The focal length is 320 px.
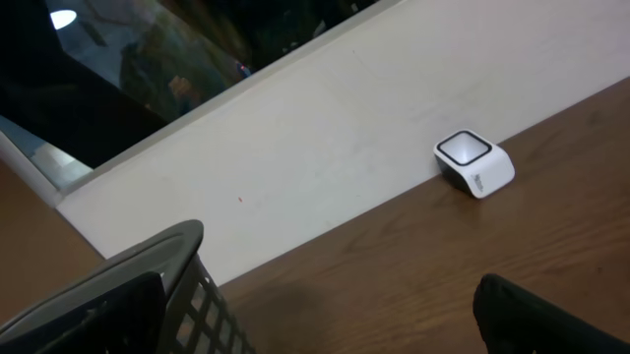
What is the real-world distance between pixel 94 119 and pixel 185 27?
277mm

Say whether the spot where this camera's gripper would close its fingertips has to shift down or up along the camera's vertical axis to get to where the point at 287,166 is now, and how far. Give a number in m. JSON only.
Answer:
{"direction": "up", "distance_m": 0.056}

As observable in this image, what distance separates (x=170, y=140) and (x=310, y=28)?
1.186ft

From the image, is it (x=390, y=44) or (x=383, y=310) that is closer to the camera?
(x=383, y=310)

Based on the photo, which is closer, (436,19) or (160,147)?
(436,19)

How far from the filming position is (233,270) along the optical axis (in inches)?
30.17

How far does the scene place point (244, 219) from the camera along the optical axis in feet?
2.366

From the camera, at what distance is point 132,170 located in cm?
66.7

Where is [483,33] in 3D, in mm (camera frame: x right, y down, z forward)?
(323, -278, 615)

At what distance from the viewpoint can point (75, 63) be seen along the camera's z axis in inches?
24.69

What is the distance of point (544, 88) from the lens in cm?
65.9

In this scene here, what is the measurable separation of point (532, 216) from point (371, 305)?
0.908 ft

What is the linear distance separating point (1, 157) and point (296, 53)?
0.626 metres

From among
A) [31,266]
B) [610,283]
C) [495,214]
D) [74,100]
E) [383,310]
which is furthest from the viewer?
[74,100]

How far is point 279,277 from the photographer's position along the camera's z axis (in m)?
0.678

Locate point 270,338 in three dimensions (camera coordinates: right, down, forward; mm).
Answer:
(-80, 273, 536)

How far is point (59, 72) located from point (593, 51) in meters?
1.073

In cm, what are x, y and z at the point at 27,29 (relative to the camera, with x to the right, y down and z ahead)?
(-55.1, -28.1, 60.1)

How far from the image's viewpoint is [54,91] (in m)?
0.642

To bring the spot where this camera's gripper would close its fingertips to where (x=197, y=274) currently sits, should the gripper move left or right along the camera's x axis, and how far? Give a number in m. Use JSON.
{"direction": "left", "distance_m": 0.110}

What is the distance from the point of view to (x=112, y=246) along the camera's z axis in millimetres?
724

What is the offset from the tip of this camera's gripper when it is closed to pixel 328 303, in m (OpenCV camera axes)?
(0.019, 0.180, 0.443)

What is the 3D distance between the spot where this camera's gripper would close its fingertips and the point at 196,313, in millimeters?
219

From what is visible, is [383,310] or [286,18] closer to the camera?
[383,310]

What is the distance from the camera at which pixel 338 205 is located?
2.370 feet

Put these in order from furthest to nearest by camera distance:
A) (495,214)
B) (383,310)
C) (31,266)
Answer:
1. (31,266)
2. (495,214)
3. (383,310)

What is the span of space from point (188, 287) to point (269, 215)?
0.451 meters
